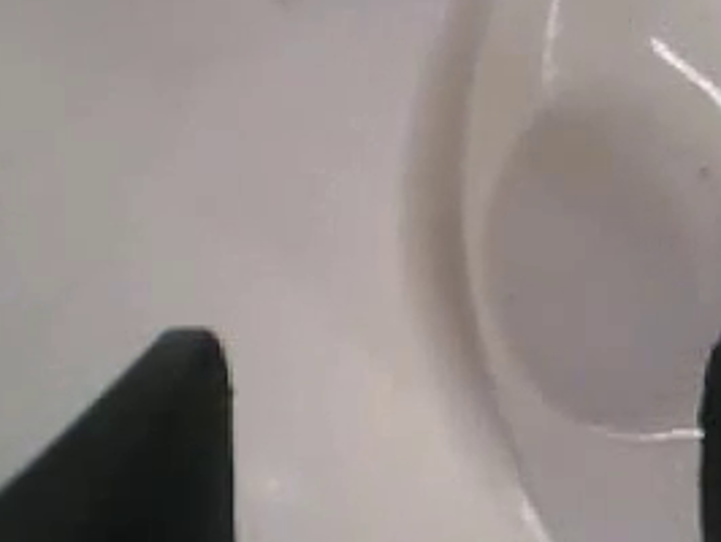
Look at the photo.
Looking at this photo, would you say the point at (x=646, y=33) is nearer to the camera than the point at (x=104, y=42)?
nope
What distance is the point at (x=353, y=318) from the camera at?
19.0 cm
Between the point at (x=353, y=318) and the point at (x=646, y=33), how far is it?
6.5 cm
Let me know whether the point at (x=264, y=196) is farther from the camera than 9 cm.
yep
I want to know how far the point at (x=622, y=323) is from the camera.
20.6 cm
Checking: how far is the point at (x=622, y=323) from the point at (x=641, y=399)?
1.2 cm
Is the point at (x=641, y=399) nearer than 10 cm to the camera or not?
nope
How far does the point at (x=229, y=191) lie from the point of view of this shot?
18.4 cm
